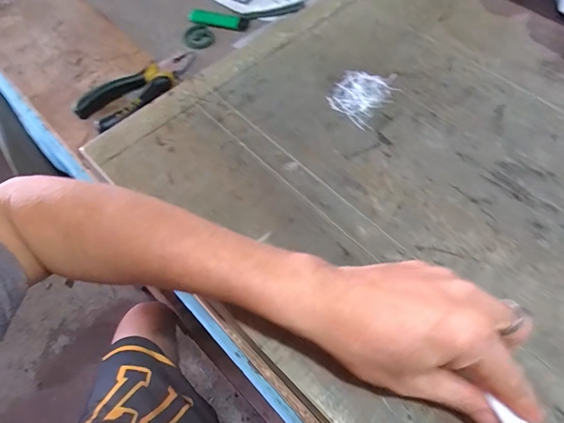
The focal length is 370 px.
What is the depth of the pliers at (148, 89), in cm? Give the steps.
Opposite edges: (83, 119), (190, 51)
Actual span across the view ≈ 14.8 cm
Apparent span = √((190 - 83)² + (119 - 51)²) = 127 px
Depth = focal length · actual span / apparent span = 370 · 14.8 / 127 = 43.1 cm
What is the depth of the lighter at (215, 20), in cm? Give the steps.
Opposite edges: (188, 14), (248, 24)
Actual span across the view ≈ 7.9 cm
Apparent span = √((248 - 188)² + (24 - 14)²) = 61 px
Depth = focal length · actual span / apparent span = 370 · 7.9 / 61 = 47.9 cm
